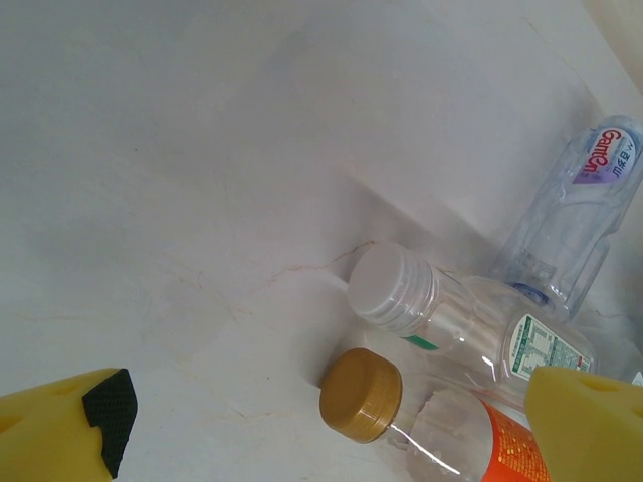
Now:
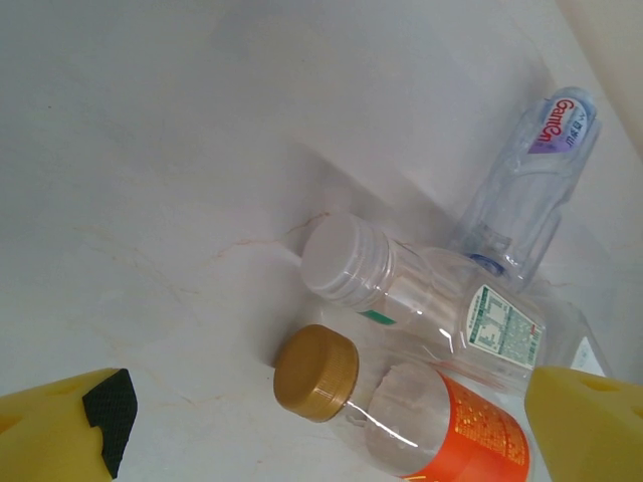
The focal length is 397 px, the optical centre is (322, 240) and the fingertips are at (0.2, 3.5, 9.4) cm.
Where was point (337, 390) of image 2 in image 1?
[381, 412]
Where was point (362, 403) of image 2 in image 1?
[404, 426]
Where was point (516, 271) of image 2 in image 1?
[561, 301]
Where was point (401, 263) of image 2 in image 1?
[444, 291]
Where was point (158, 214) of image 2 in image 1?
[220, 241]
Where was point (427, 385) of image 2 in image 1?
[469, 412]
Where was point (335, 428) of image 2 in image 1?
[377, 450]
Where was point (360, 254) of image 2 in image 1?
[405, 281]
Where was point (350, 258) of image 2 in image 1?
[395, 285]
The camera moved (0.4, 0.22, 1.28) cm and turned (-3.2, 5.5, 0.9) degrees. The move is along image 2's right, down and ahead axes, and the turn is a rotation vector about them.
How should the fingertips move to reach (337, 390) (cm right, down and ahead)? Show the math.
Same point in image 1: (381, 412)
Lens distortion: small
Corrected for the turn = (381, 412) rotated by (3.2, -5.5, -0.9) degrees = (344, 384)
Parallax in x = 344 − 337 = 7 px, too small to triangulate
Depth by eye ≈ 16.4 cm
Right of the camera = (x − centre x) × depth / focal length = (337 − 322) × 16.4 / 397 = 0.6 cm
Down from the camera = (y − centre y) × depth / focal length = (390 − 240) × 16.4 / 397 = 6.2 cm
From the fingertips = (right, down, depth) − fingertips = (0.6, 6.2, 16.4) − (0.2, 3.5, 9.4) = (0.4, 2.7, 7.0) cm
If I closed now, would that point be between the fingertips? no
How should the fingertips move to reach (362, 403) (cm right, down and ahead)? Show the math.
Same point in image 1: (404, 426)
Lens distortion: small
Corrected for the turn = (404, 426) rotated by (3.2, -5.5, -0.9) degrees = (366, 396)
Parallax in y = 396 − 403 = -7 px, too small to triangulate
Depth by eye ≈ 18.9 cm
Right of the camera = (x − centre x) × depth / focal length = (362 − 322) × 18.9 / 397 = 1.9 cm
Down from the camera = (y − centre y) × depth / focal length = (403 − 240) × 18.9 / 397 = 7.8 cm
From the fingertips = (right, down, depth) − fingertips = (1.9, 7.8, 18.9) − (0.2, 3.5, 9.4) = (1.7, 4.3, 9.5) cm
If I closed now, would that point be between the fingertips? no
